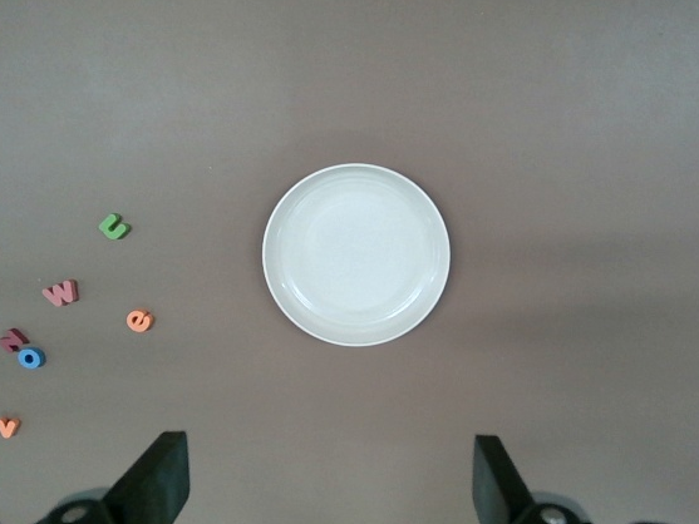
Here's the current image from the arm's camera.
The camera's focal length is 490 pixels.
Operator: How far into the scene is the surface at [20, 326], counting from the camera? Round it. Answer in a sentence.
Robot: Relative to the camera, the surface at [20, 326] sits at a depth of 23 inches.
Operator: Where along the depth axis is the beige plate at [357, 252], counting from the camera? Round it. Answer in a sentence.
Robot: The distance from the camera to the beige plate at [357, 252] comes out to 21 inches.
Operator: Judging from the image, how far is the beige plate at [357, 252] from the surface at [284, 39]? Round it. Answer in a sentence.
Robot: The Euclidean distance from the beige plate at [357, 252] to the surface at [284, 39] measures 9 inches.
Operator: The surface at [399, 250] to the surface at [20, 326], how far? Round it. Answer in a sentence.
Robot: A string stretched from the surface at [399, 250] to the surface at [20, 326] would measure 18 inches.
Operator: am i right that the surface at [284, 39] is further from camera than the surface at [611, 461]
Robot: nope
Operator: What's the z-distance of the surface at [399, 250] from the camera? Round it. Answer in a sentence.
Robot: From where the picture was taken, the surface at [399, 250] is about 21 inches away.
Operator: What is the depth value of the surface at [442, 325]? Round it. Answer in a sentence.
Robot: In this image, the depth of the surface at [442, 325] is roughly 22 inches.
